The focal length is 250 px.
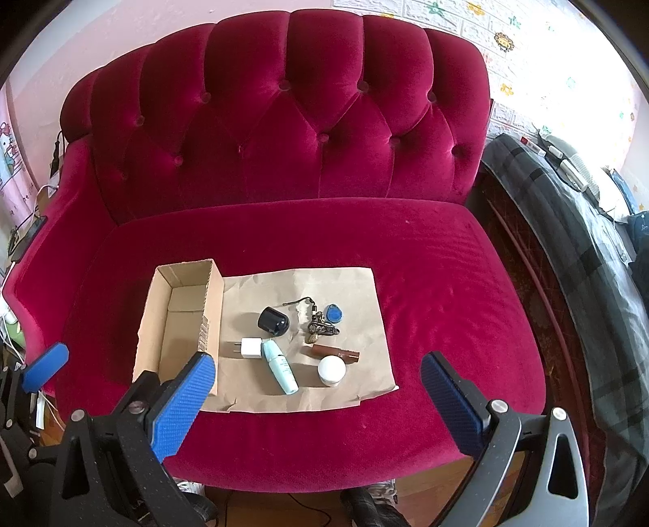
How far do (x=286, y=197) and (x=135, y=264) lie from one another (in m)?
0.400

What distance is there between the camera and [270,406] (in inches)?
12.45

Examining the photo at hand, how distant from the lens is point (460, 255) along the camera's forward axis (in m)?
0.493

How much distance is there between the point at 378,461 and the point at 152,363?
37.8 cm

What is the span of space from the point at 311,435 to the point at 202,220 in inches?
20.02

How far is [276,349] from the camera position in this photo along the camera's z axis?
0.355 meters

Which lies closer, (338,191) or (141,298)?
(141,298)

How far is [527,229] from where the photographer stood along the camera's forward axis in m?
0.554

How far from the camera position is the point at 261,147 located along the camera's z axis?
48.7cm

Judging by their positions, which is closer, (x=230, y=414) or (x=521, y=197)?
(x=230, y=414)

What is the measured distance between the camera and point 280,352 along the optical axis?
1.165ft

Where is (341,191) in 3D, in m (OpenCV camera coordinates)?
(0.049, -0.223, 0.592)

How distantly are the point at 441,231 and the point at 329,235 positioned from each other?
0.265 m

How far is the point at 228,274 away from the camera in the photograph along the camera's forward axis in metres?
0.444

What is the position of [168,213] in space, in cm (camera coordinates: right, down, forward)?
(-41.4, -18.5, 56.5)

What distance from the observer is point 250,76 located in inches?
15.15
